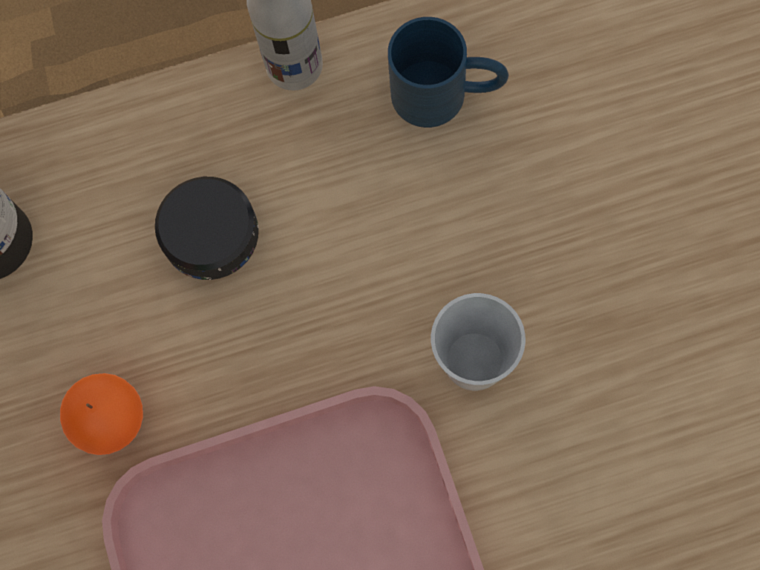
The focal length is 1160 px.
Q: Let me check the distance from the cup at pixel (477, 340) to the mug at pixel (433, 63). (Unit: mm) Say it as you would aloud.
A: Two hundred fifty-nine millimetres
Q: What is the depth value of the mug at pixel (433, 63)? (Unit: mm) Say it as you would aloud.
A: One thousand forty-eight millimetres
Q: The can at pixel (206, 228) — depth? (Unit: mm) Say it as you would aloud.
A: Nine hundred eighty millimetres
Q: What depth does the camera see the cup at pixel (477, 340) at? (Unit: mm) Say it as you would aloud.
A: Nine hundred seventy-four millimetres
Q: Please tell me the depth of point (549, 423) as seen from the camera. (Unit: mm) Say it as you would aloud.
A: Nine hundred fifty-six millimetres
